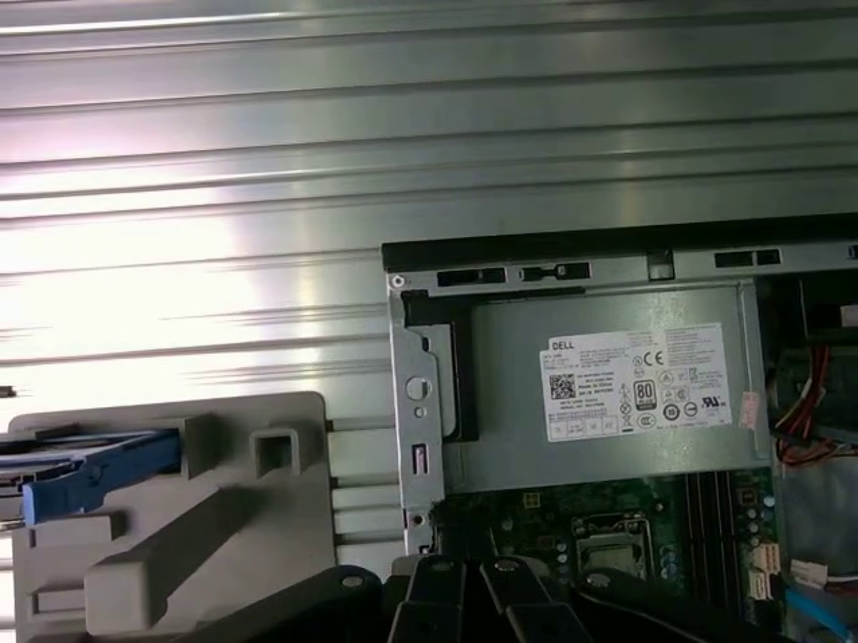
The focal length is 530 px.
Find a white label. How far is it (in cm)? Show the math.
Pixel: (641, 381)
Edge pixels: (543, 390), (725, 373)
Apparent size = √((725 - 543)² + (390 - 373)²) = 183 px
True size ≈ 7.7 cm
Distance from the camera = focal length × true size / apparent size = 530 × 7.7 / 183 = 22.3 cm
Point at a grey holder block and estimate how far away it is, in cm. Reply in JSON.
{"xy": [129, 586], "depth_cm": 22.2}
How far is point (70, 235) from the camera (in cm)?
37.4
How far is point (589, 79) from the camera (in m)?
0.384
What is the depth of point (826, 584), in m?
0.353
